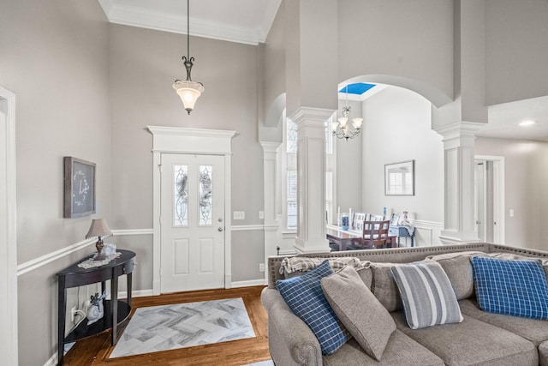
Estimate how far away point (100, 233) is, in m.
2.72
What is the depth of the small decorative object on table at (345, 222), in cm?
567.4
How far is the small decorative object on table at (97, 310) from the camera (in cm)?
264.8
